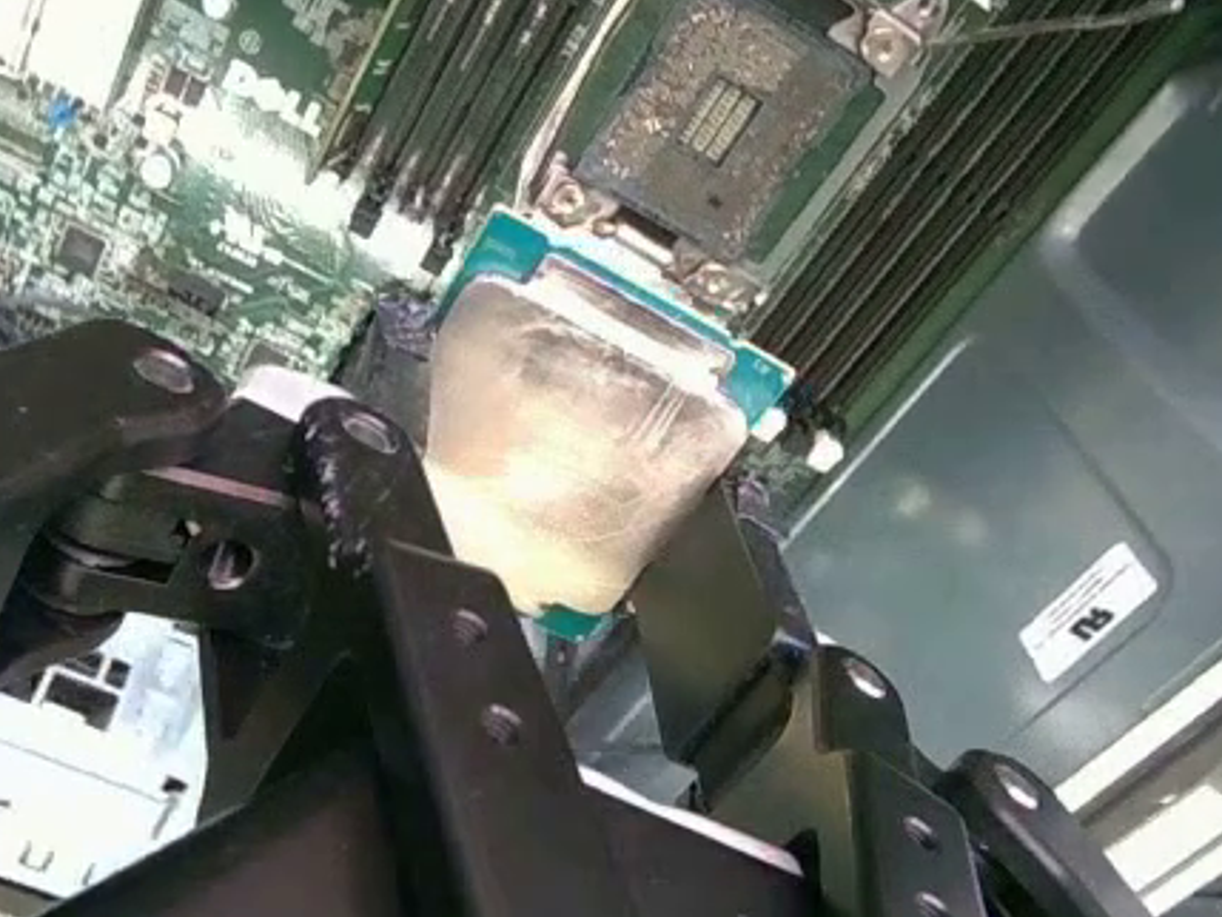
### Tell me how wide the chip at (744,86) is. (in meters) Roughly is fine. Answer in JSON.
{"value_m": 0.05}

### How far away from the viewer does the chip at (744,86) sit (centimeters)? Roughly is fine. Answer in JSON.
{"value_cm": 28}

